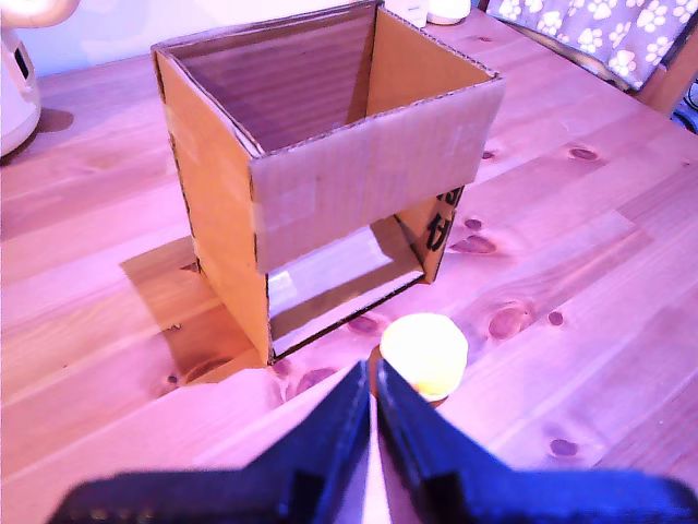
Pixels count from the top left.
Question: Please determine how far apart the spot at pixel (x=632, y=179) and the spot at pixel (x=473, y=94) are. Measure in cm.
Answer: Close to 32.5 centimeters.

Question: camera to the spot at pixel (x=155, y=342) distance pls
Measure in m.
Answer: Roughly 0.339 meters.

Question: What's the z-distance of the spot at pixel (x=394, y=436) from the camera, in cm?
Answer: Approximately 9.1 centimeters.

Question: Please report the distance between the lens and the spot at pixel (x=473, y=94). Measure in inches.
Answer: Roughly 10.2 inches.

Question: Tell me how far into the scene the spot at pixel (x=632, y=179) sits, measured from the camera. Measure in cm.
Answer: Somewhere near 49.9 centimeters.

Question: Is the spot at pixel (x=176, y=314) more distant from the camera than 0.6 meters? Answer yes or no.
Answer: no

